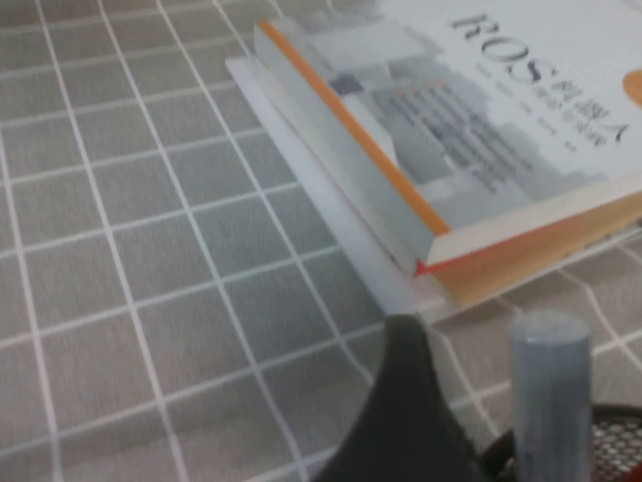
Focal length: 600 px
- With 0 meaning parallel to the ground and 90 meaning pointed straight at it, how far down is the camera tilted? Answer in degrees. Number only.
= 48
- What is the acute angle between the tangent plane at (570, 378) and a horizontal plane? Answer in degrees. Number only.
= 61
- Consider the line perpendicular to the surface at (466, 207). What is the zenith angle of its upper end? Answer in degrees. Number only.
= 1
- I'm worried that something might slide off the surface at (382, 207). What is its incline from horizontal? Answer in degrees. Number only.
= 87
